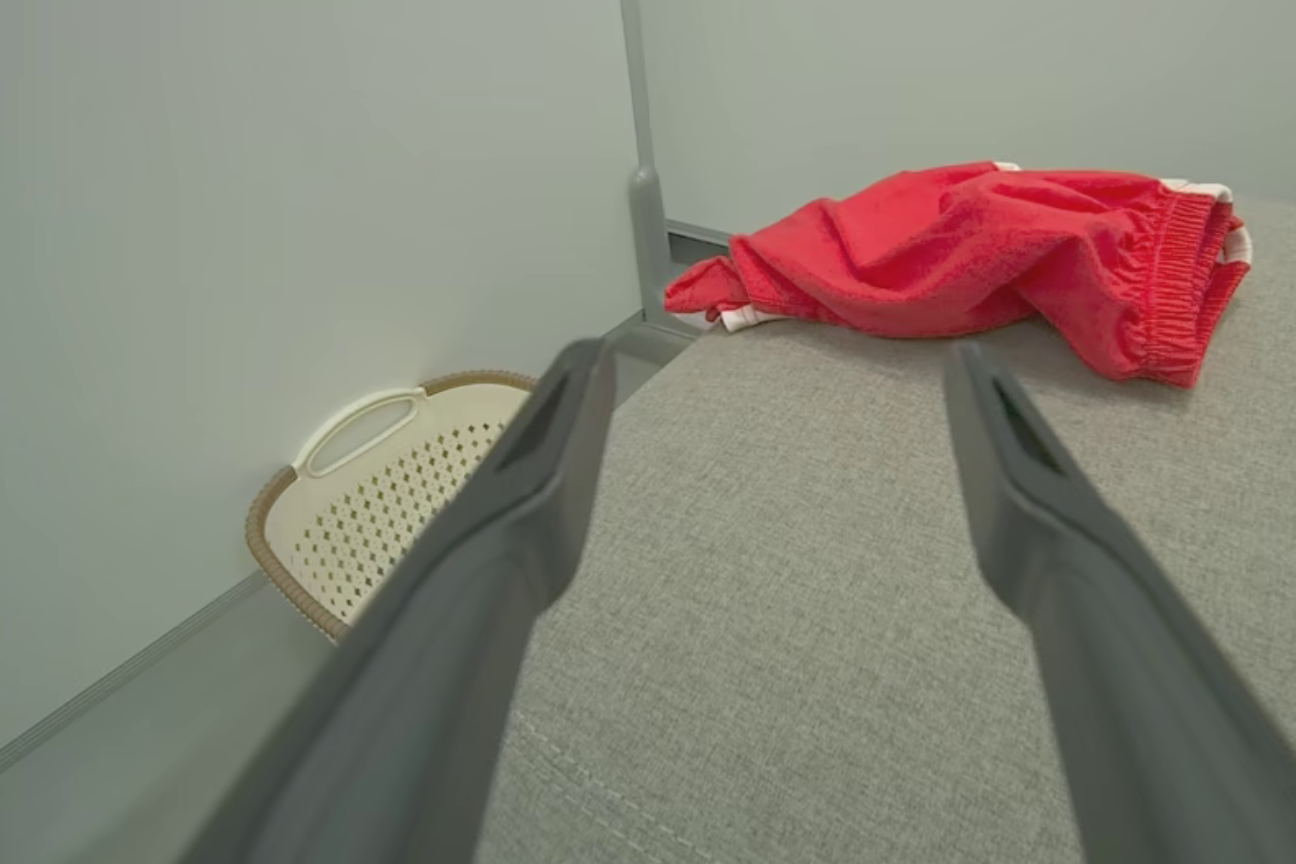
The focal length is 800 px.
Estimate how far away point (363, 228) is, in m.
0.599
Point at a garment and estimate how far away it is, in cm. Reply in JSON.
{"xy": [970, 246], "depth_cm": 30.6}
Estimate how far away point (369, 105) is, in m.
0.575
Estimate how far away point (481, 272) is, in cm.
70.6
